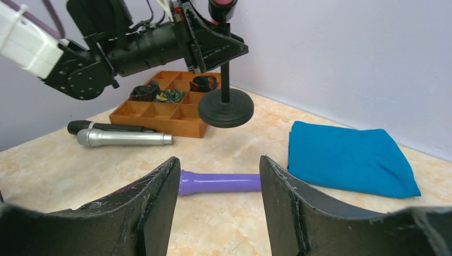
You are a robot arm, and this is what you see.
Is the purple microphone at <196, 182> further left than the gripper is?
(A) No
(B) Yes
B
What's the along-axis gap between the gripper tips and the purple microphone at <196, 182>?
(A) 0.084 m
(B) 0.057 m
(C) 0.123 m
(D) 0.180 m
C
